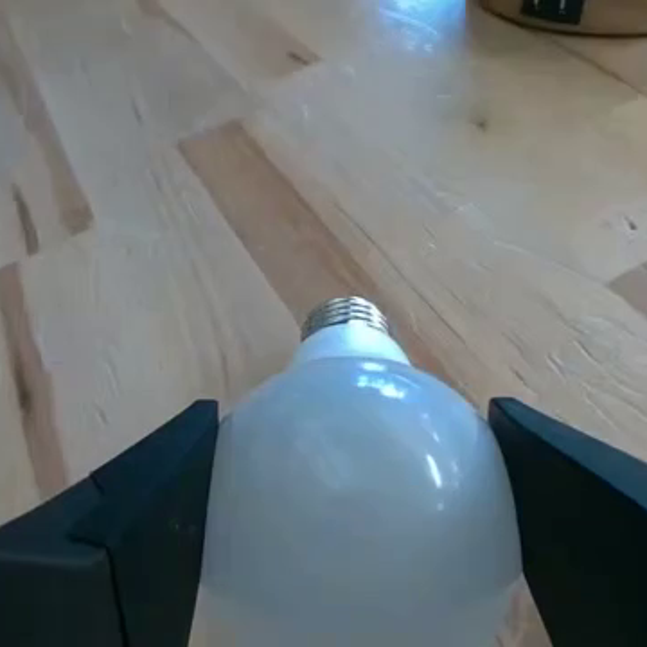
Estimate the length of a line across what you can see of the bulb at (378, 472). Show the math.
Physical size ~ 4.6 cm
Endpoints: (214, 472), (504, 472)
Size in the image = 504 - 214 = 290 px
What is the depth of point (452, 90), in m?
0.25
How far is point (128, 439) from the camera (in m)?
0.16
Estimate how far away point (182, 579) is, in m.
0.08
